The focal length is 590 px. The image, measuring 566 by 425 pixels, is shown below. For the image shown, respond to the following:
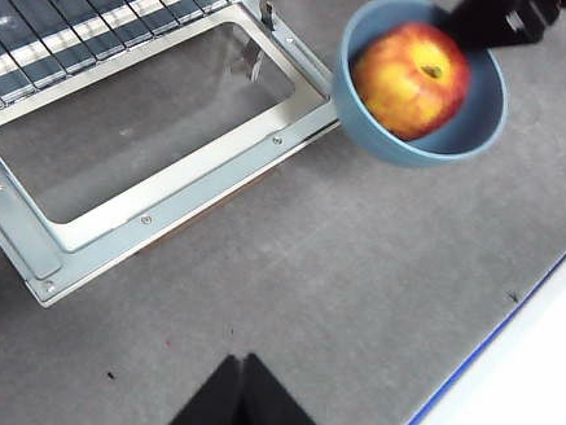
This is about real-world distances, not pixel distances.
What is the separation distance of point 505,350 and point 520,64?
0.314 meters

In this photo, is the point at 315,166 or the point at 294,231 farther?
the point at 315,166

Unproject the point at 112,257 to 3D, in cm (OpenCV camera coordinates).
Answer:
(-11.0, 2.9, 37.1)

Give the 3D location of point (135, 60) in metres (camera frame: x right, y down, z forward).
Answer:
(-0.117, -0.120, 0.462)

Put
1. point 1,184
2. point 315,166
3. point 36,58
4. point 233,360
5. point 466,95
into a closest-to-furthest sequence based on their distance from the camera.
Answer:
point 233,360, point 1,184, point 36,58, point 466,95, point 315,166

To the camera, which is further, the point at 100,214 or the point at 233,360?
the point at 100,214

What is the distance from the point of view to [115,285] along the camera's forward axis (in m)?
0.408

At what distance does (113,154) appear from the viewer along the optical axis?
456 millimetres

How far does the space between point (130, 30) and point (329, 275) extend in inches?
9.81

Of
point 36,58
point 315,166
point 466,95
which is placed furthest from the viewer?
point 315,166

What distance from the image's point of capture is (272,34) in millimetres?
508

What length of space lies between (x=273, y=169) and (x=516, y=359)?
0.240m

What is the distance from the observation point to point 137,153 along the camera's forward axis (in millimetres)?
462

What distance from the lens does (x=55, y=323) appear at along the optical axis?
0.385 m

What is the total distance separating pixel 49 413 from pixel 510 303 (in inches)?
14.11

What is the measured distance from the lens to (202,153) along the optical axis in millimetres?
429

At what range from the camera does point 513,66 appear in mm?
625

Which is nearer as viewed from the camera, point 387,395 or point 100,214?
point 100,214

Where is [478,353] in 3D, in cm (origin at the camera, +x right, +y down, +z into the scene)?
(14.9, 10.8, 46.1)

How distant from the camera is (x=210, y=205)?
1.362 ft

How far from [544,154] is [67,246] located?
443mm

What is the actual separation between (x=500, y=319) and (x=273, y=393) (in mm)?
421

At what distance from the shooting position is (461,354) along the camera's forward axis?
0.456 m
